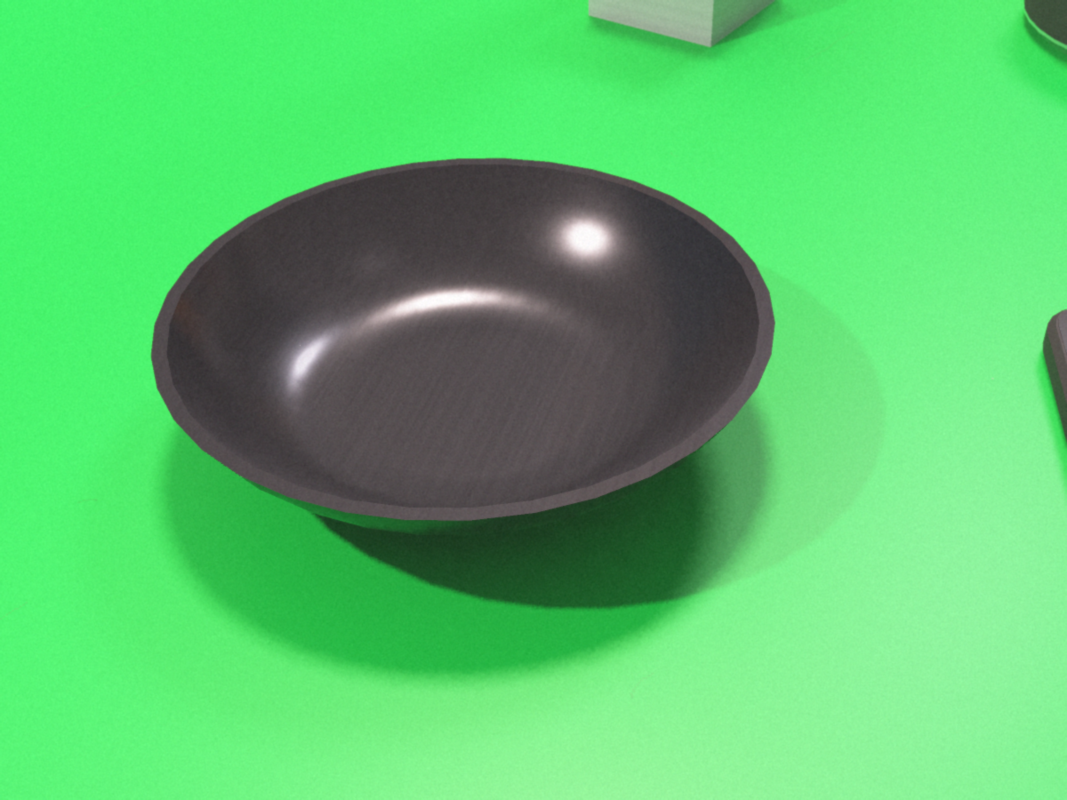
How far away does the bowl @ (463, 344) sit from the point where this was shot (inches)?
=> It's roughly 11.8 in from the lens.
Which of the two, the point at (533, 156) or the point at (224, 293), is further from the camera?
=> The point at (533, 156) sits farther back.
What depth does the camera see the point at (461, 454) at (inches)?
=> Estimated at 10.7 in.
